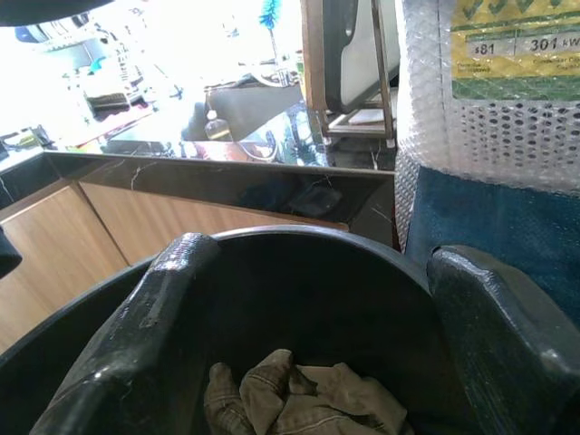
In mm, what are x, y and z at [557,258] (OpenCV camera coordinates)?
(193, 30, 267)

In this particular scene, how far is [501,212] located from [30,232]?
1248 mm

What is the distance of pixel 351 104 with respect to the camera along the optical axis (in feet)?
1.566

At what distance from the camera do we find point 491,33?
0.208 meters

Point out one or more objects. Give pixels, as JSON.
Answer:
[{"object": "dark bench", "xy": [217, 177]}]

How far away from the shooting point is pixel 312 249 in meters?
0.248

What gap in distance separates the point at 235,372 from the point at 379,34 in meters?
0.419

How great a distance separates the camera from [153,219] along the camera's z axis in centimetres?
91.7

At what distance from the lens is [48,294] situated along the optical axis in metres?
1.160

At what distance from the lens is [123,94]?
4.391 ft

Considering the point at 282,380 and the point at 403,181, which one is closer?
the point at 282,380

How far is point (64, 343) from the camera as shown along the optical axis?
245mm

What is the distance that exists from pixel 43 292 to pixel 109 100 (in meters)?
0.729

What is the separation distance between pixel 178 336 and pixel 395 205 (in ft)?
1.360

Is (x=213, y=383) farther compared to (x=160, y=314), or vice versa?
(x=213, y=383)

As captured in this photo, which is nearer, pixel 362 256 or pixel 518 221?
pixel 362 256

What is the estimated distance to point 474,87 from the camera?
23.3cm

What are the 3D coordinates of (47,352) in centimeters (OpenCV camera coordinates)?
(-16.0, 8.7, 23.8)
